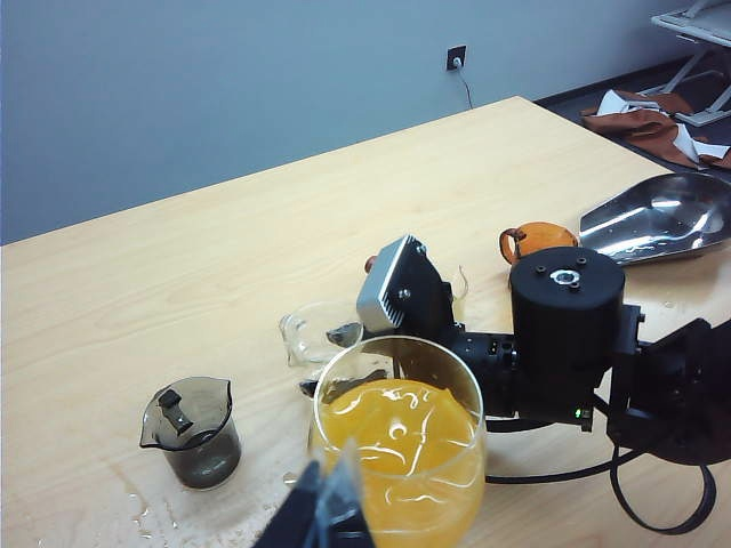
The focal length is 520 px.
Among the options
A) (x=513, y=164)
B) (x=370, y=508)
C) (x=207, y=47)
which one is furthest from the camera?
(x=207, y=47)

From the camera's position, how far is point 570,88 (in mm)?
2704

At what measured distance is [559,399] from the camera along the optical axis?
1.034ft

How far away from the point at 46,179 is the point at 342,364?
1.658 meters

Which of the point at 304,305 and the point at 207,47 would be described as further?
the point at 207,47

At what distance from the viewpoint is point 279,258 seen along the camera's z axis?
0.577m

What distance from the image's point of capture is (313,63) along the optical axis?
1853 mm

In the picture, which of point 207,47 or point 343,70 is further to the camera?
point 343,70

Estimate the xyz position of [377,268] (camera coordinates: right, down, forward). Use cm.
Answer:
(0.1, -0.4, 33.0)

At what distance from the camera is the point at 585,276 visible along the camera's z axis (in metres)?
0.287

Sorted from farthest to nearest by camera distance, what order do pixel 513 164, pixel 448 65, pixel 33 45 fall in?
pixel 448 65 > pixel 33 45 > pixel 513 164

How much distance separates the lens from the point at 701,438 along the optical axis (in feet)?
0.910

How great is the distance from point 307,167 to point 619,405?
537 millimetres

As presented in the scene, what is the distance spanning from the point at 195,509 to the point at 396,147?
0.557 m

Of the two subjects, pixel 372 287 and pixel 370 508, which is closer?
pixel 370 508

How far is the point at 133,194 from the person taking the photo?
5.671 ft

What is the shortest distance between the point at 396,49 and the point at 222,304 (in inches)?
69.92

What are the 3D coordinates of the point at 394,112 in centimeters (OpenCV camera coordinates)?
(8.2, -68.9, 219.3)

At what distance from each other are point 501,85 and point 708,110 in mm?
1045

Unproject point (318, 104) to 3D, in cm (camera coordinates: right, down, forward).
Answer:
(-21.5, -64.4, 195.6)

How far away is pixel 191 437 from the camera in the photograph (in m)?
0.404

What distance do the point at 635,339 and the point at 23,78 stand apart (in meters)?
1.625

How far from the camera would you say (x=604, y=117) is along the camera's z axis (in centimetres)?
247.1
